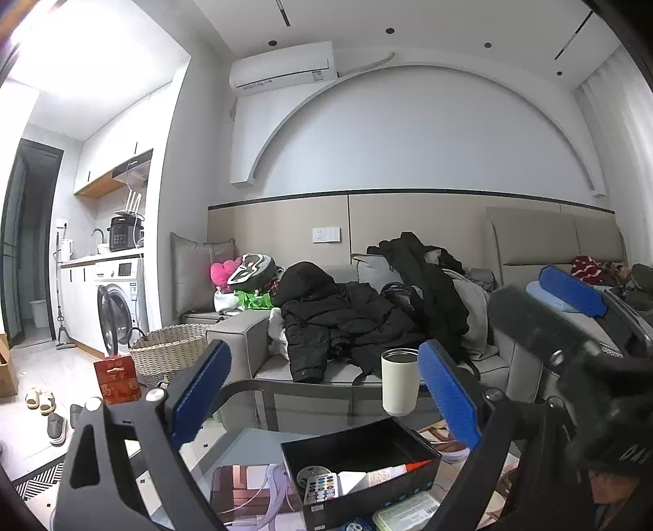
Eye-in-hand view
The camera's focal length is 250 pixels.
Weighing the spot at pixel x=317, y=92 against the spot at pixel x=489, y=367 for camera distance, the nearer is the spot at pixel x=489, y=367.
Of the pair the spot at pixel x=501, y=375 and the spot at pixel x=140, y=111, the one farther out is the spot at pixel x=140, y=111.
The distance between the camera and the spot at pixel x=233, y=306 comes out to 1.26 meters.
The distance between the camera and the spot at pixel x=427, y=172 comes out to 1.44 meters.
